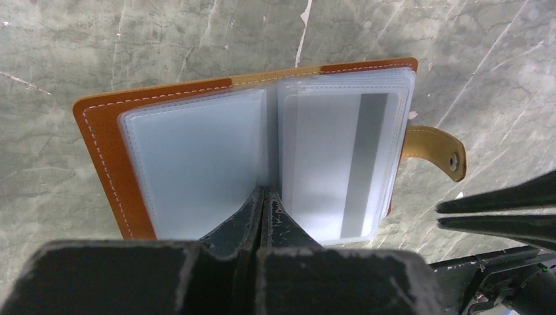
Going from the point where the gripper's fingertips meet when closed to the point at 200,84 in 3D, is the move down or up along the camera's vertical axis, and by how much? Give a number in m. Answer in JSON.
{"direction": "up", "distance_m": 0.048}

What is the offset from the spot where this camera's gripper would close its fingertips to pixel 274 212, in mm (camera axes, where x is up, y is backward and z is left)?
(-2, 45, -5)

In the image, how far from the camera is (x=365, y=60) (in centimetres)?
14.4

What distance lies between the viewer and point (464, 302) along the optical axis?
32.3 centimetres

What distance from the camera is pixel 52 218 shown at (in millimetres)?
120

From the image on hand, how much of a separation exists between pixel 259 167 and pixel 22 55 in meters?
0.096

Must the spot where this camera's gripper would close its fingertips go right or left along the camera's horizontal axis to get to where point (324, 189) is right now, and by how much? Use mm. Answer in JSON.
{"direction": "right", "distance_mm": 31}

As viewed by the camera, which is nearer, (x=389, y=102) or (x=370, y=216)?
(x=389, y=102)

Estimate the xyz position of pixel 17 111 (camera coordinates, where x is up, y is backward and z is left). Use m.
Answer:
(0.017, -0.100, 0.093)

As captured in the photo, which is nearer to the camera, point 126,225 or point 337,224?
point 126,225

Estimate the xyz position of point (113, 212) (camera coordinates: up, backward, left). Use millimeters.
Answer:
(-24, -128, 75)

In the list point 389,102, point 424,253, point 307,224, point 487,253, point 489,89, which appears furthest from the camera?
point 487,253

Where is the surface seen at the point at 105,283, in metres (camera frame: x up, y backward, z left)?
(-0.014, -0.031, 0.019)

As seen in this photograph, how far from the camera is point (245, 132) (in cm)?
12.7

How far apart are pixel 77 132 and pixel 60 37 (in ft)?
0.113

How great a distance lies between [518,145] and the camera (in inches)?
9.10

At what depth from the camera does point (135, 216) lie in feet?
0.419

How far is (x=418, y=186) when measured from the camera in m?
0.204

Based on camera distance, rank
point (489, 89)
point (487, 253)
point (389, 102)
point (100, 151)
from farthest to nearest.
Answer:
point (487, 253) → point (489, 89) → point (389, 102) → point (100, 151)

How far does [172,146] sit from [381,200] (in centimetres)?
11.5

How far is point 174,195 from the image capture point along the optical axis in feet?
0.415

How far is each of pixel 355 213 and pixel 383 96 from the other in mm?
67

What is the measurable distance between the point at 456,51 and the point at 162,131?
0.549ft

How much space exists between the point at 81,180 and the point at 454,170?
17.4 centimetres

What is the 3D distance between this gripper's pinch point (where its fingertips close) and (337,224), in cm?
4.7

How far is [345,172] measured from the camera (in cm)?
14.7
